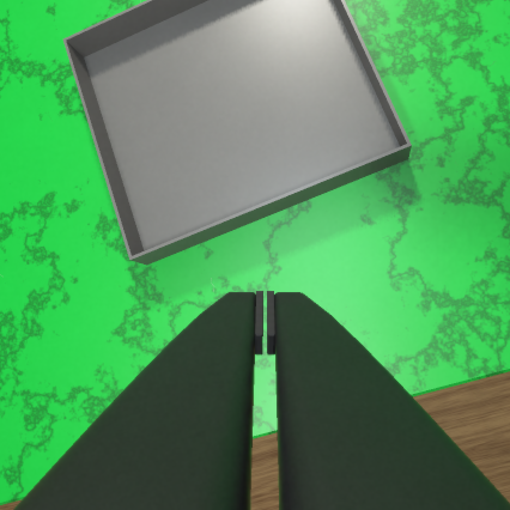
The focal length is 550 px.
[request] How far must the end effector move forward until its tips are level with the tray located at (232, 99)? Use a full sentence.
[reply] Along where the gripper points, the separation between its tips and the tray is 32.8cm.
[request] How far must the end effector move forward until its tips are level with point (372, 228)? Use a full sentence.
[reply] Along where the gripper points, the separation between its tips and point (372, 228) is 25.9cm.
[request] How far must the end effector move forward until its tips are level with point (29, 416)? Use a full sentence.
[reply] Along where the gripper points, the separation between its tips and point (29, 416) is 22.9cm.
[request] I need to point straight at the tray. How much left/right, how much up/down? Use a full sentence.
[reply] The sideways and vertical offset from the gripper's axis to the tray is 2.6cm to the left and 0.0cm up.
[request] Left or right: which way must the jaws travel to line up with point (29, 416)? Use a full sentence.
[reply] Horizontally, point (29, 416) is offset from the gripper to the left.
